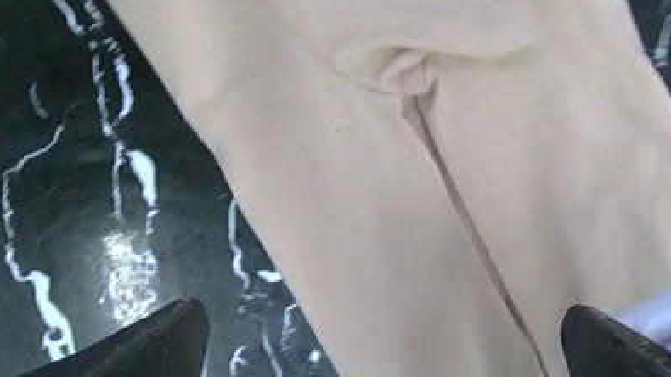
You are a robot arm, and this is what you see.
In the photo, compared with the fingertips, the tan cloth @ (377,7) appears higher.
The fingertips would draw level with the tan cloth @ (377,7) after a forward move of 205 mm.
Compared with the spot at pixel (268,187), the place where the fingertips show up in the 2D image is lower.
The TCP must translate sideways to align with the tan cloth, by 7 mm left.
